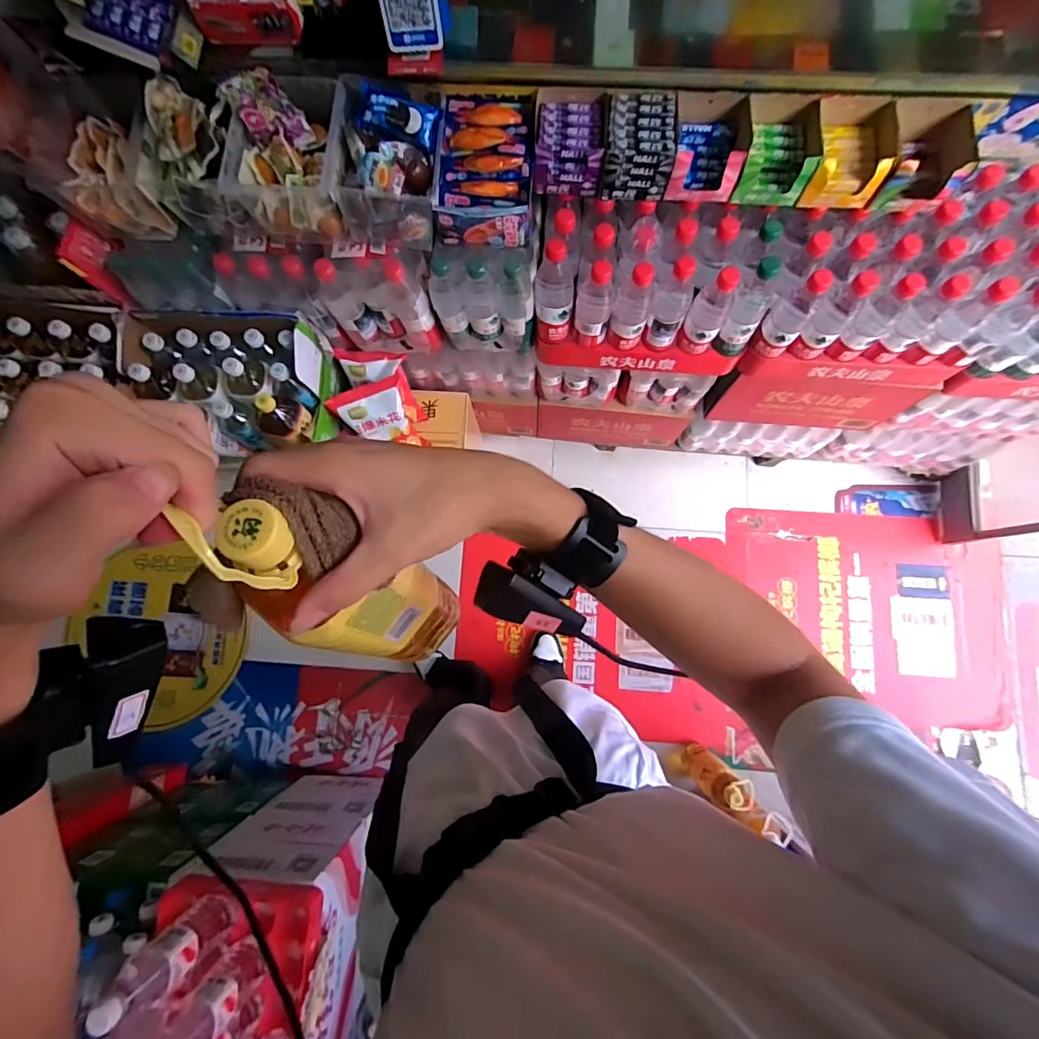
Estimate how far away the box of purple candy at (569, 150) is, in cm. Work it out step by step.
Edges: (572, 90), (568, 195)
Physical size ~ 16.5 cm
Size in pixels = sqrt((572 - 568)**2 + (195 - 90)**2) = 105 px
Focal length ~ 480 px
Distance from the camera = focal length * physical size / size in pixels = 480 * 16.5 / 105 = 75.4 cm
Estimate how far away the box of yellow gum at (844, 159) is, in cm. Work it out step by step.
Edges: (847, 95), (847, 209)
Physical size ~ 17.3 cm
Size in pixels = 209 - 95 = 114 px
Distance from the camera = focal length * physical size / size in pixels = 480 * 17.3 / 114 = 72.8 cm
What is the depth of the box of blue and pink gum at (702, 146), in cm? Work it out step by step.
Edges: (708, 92), (708, 201)
Physical size ~ 16.6 cm
Size in pixels = 201 - 92 = 109 px
Distance from the camera = focal length * physical size / size in pixels = 480 * 16.6 / 109 = 73.1 cm
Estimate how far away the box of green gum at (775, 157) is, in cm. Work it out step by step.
Edges: (775, 93), (775, 206)
Physical size ~ 17.3 cm
Size in pixels = 206 - 93 = 113 px
Distance from the camera = focal length * physical size / size in pixels = 480 * 17.3 / 113 = 73.5 cm
